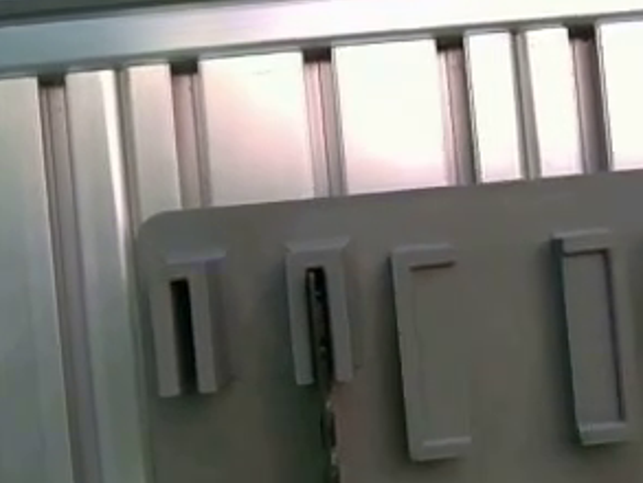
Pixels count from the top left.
Estimate the real-world distance between point 145,183 and point 538,444.
A. 68 millimetres
B. 138 millimetres
-> B.
Is point 538,444 less than 200 millimetres from the camera?
A. Yes
B. No
-> B.
quick q: point 639,286 under 510 millimetres from the cam?
A. Yes
B. No
-> A.
distance point 374,209 and point 42,130
A. 101 millimetres
B. 144 millimetres
-> A.
Compute the norm of the vector from point 271,339 to point 639,286.
A. 108 millimetres
B. 65 millimetres
C. 40 millimetres
-> A.
how far away is point 42,130 from the camera in this shot
A. 517 millimetres
B. 132 millimetres
C. 262 millimetres
D. 67 millimetres
-> C.
